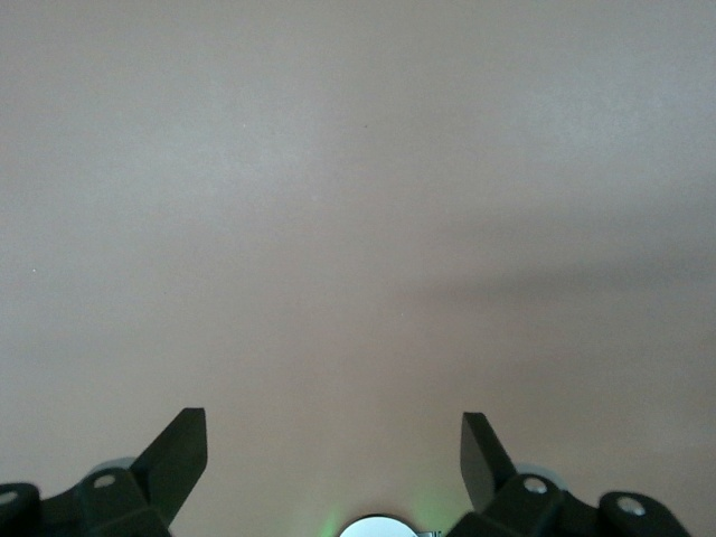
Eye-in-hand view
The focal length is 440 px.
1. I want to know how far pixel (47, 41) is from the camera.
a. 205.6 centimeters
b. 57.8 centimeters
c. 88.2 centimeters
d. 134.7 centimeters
b
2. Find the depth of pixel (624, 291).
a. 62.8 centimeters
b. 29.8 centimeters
a
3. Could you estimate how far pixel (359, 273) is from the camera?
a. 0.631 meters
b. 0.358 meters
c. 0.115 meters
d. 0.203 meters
a
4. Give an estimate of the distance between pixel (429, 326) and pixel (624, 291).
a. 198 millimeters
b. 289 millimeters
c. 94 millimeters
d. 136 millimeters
b
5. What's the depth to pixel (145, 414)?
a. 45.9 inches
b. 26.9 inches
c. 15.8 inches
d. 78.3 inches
b
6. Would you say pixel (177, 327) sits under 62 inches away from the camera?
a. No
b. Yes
b
